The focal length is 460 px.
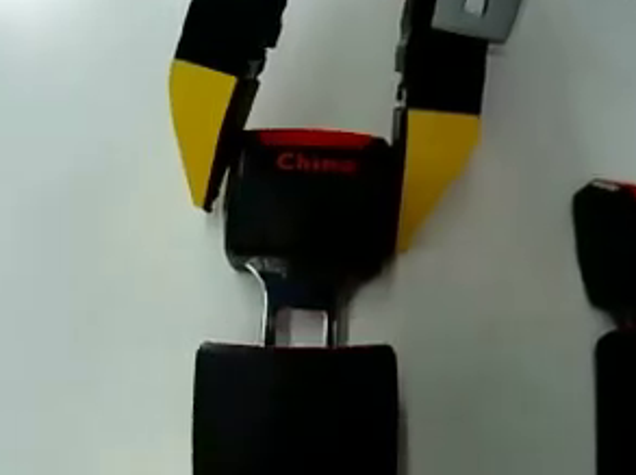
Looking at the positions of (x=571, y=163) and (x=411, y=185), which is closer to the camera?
(x=411, y=185)

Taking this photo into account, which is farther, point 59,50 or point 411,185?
point 59,50

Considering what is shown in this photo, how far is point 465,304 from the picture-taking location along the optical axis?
14.3cm

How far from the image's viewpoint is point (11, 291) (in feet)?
0.467

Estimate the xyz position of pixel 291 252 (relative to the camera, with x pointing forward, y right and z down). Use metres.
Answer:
(0.129, -0.007, 0.004)

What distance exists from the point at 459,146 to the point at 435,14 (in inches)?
1.50

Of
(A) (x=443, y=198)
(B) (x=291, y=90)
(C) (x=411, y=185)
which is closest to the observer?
(C) (x=411, y=185)

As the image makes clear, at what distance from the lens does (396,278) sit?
0.480 ft

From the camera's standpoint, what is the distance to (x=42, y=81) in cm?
18.8

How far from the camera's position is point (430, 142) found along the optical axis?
12.5cm

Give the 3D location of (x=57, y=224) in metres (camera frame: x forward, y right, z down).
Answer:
(0.154, -0.098, -0.007)

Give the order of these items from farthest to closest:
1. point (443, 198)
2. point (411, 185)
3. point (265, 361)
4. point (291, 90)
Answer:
point (291, 90), point (443, 198), point (411, 185), point (265, 361)

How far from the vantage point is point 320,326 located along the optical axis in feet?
0.452

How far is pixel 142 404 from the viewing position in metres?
0.128

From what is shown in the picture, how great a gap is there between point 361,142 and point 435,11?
45 mm

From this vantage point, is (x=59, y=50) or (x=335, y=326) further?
(x=59, y=50)

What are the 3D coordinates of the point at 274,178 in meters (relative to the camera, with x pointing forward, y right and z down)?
(0.132, -0.012, -0.017)

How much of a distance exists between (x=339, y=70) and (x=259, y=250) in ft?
0.317

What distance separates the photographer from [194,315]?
5.52 inches

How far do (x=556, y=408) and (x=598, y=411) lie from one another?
1.8 centimetres

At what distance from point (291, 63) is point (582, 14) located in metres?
0.183

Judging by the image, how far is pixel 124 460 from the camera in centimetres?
12.0

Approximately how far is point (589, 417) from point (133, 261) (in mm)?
165
